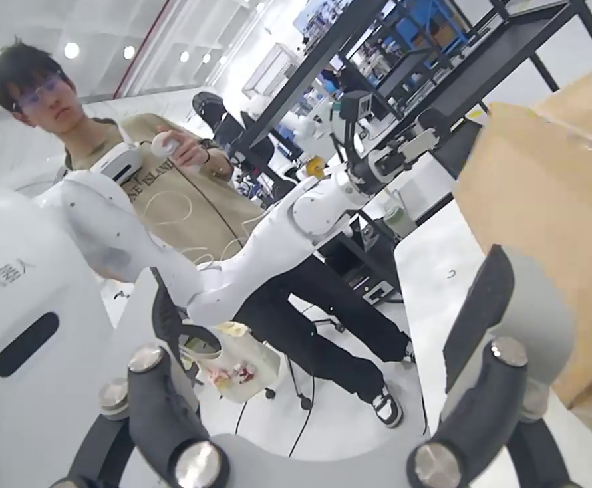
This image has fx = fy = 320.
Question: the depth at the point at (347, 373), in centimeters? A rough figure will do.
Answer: 115 cm

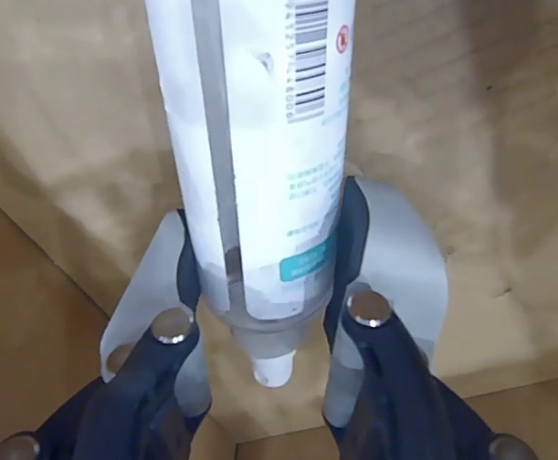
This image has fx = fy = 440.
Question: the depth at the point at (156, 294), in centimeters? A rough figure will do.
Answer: 10 cm

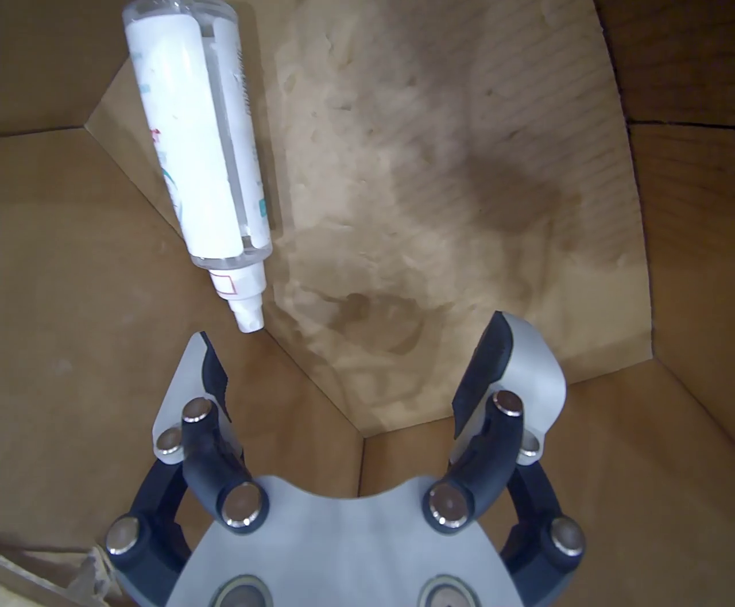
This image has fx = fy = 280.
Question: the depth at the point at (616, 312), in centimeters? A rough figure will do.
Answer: 15 cm

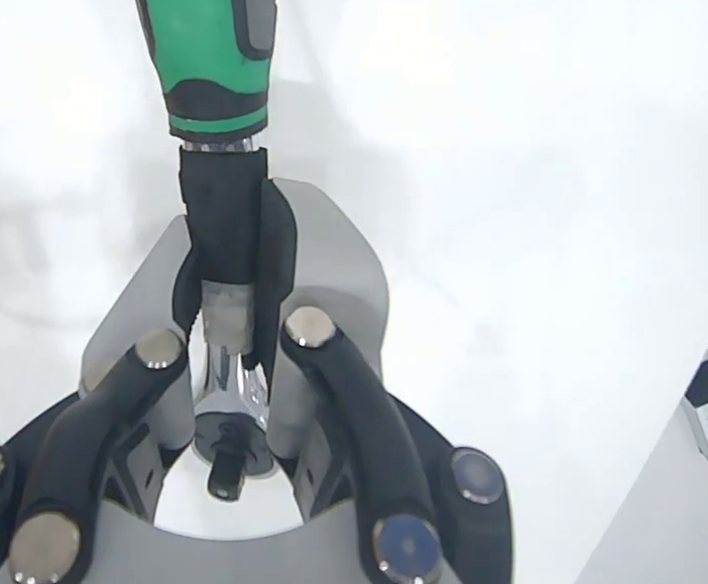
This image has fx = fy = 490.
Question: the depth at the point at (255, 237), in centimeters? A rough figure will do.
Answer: 10 cm

